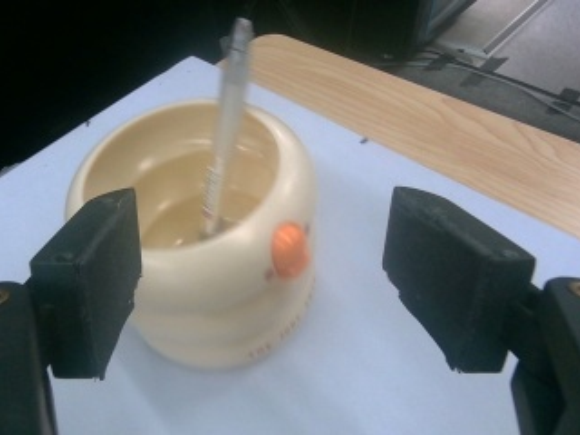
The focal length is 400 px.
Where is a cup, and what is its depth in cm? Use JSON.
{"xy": [223, 292], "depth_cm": 13.3}
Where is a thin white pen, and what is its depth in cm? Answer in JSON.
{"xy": [223, 151], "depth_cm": 18.8}
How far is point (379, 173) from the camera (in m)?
0.26
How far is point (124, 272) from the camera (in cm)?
9.0
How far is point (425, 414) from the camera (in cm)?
17.6
